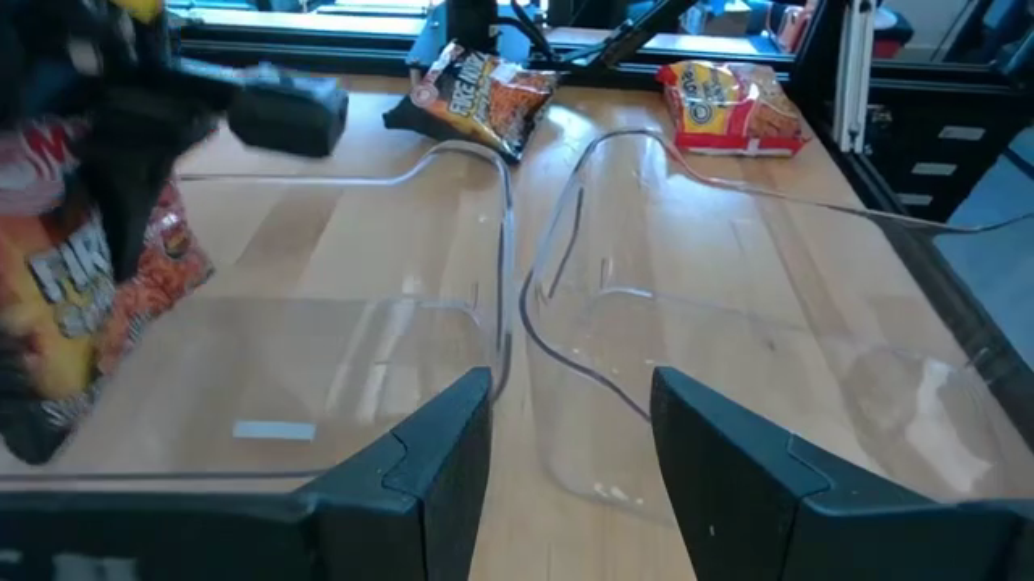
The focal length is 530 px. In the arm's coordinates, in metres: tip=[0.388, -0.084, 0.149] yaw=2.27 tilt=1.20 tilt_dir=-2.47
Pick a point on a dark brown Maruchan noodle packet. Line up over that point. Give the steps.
Dark brown Maruchan noodle packet: at (89, 315)
Going straight down, the gripper lands: below the picture
Error right in the picture ≈ -0.176 m
Error up in the picture ≈ 0.077 m
Picture right, in the arm's axes = (cos(yaw), sin(yaw)) = (cos(2.27), sin(2.27)) = (-0.644, 0.765)
Picture up, in the arm's axes = (-sin(yaw), cos(yaw)) = (-0.765, -0.644)
Move = error right × picture right + error up × picture up = -0.176 × (-0.644, 0.765) + 0.077 × (-0.765, -0.644) = (0.054, -0.184) m
Goal = tip + move = (0.388, -0.084) + (0.054, -0.184) = (0.442, -0.268) m
Length of the move = √(0.054² + (-0.184)²) = 0.192 m
Lined up to begin with (within 0.02 m)? 0.192 ≥ 0.02, so no
